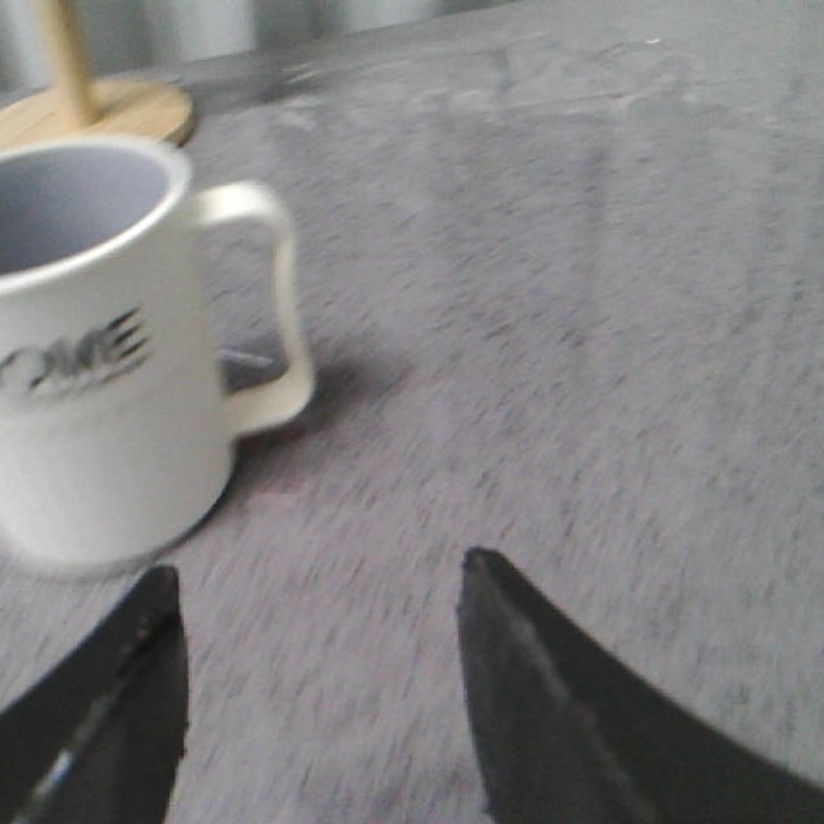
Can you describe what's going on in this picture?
A white mug with dark lettering stands on a grey, speckled surface at the left, with a round wooden base and post behind it. Two dark gripper fingers reach in from the bottom edge. The picture is a bit blurry, and most of the right side is bare surface.
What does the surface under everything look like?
Grey and speckled
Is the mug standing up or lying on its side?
The mug is standing upright.
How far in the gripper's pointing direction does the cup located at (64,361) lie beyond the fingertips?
~85mm
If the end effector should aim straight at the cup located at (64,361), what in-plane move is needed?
left 59mm / up 10mm
